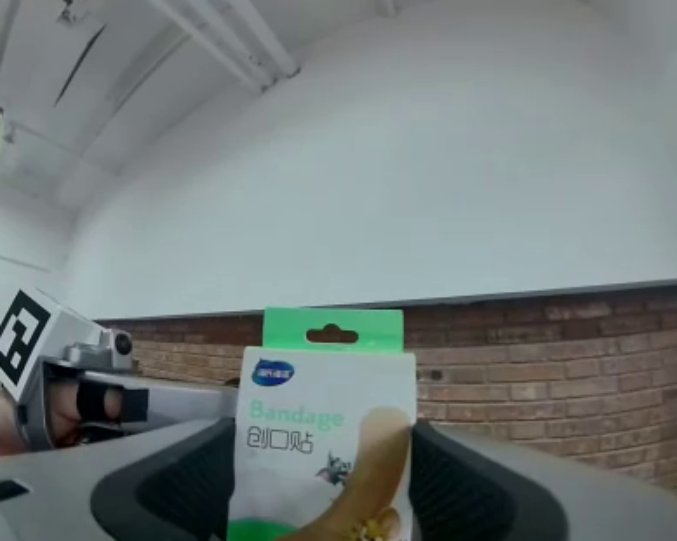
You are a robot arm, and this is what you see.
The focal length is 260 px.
<question>From where the camera is, is the bandage box seen at (321, 451) the more distant one compared to point (220, 146)?</question>
<answer>No</answer>
<question>From where the camera is, is point (409, 240) the more distant one compared to point (524, 272)?</question>
<answer>Yes</answer>
<question>From where the camera is, is point (188, 213) the more distant one compared to point (554, 279)?</question>
<answer>Yes</answer>
<question>From this vantage point, how far off is point (554, 319)? In inches, please. Answer in a sentence.</question>
<answer>The distance from the camera to point (554, 319) is 26.7 inches.</answer>
<question>What's the camera depth reading for point (543, 293)? In inches, please. Answer in a sentence.</question>
<answer>The distance between the lens and point (543, 293) is 24.7 inches.</answer>
<question>How far is point (543, 293) located from the bandage box seen at (321, 451)? In inches, please. Answer in a sentence.</question>
<answer>Measured point to point, point (543, 293) and the bandage box seen at (321, 451) are 31.2 inches apart.</answer>
<question>Give an estimate of the distance between point (524, 272) and point (554, 319). In inches, please. Answer in a sentence.</question>
<answer>Taking depth into account, point (524, 272) and point (554, 319) are 8.4 inches apart.</answer>
